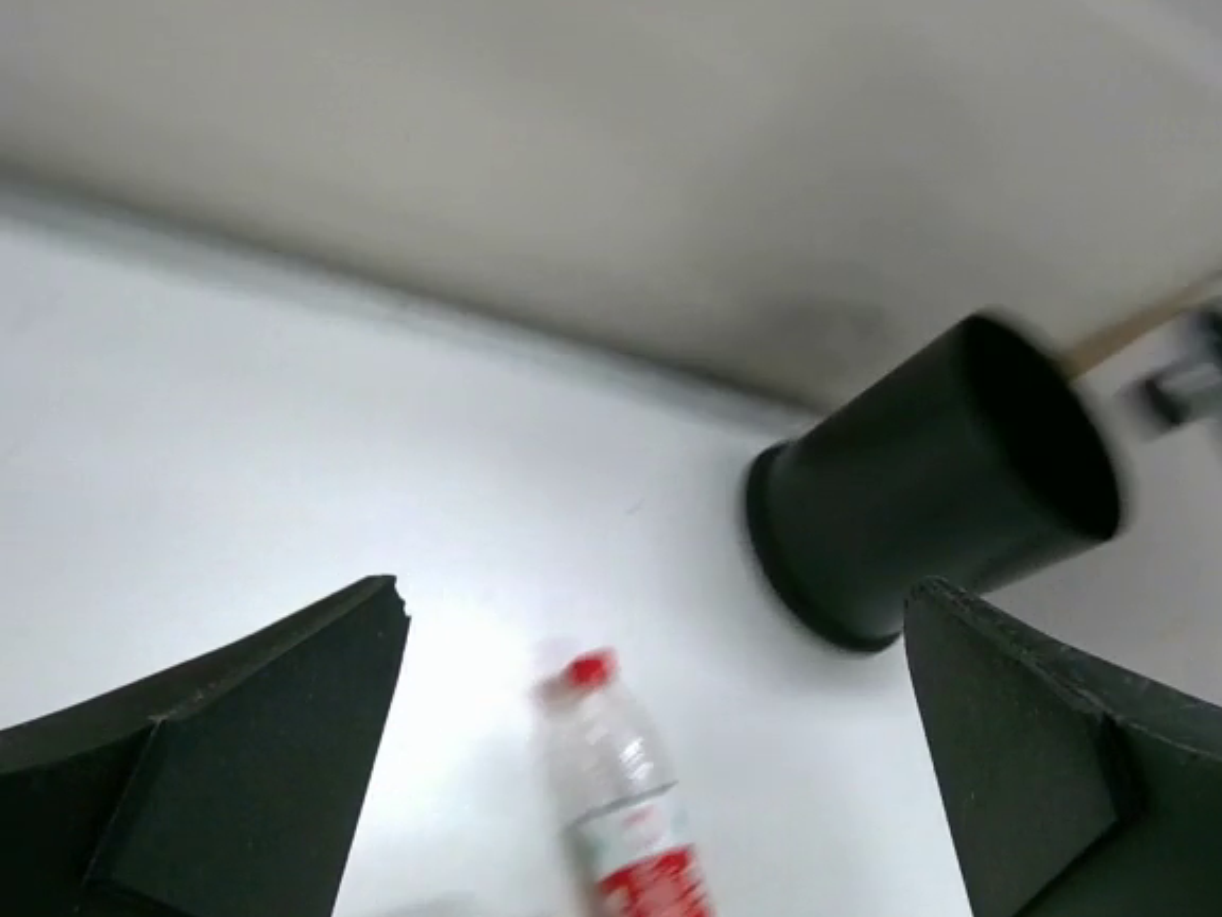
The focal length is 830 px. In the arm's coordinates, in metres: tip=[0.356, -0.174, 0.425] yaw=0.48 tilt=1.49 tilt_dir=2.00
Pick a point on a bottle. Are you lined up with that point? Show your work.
Bottle: at (629, 835)
Spot straight below the gripper: (229, 893)
Error right in the image ~ 0.211 m
Error up in the image ~ 0.046 m
Image right, in the arm's axes = (cos(yaw), sin(yaw)) = (cos(0.48), sin(0.48)) = (0.887, 0.462)
Image up, in the arm's axes = (-sin(yaw), cos(yaw)) = (-0.462, 0.887)
Move = error right * image right + error up * image up = 0.211 * (0.887, 0.462) + 0.046 * (-0.462, 0.887) = (0.166, 0.138) m
New position = tip + move = (0.356, -0.174) + (0.166, 0.138) = (0.522, -0.036) m
Distance to move = sqrt(0.166**2 + 0.138**2) = 0.216 m
Lined up (within 0.02 m)? 0.216 >= 0.02, so no
